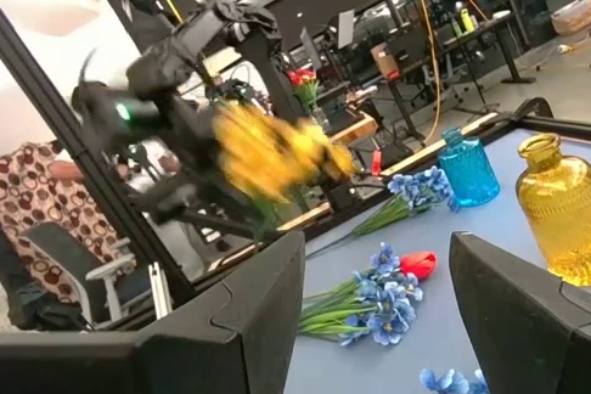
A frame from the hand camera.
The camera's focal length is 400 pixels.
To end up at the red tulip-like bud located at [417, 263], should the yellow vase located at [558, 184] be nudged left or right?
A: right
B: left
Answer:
B
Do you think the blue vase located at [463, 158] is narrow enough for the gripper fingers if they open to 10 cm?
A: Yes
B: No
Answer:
A
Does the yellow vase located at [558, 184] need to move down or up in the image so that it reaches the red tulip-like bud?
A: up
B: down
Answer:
B
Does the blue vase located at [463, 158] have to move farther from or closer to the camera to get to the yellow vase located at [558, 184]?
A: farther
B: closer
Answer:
B
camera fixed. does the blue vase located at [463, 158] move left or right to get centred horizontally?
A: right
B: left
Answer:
B
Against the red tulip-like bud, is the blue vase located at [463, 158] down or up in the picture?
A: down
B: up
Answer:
B
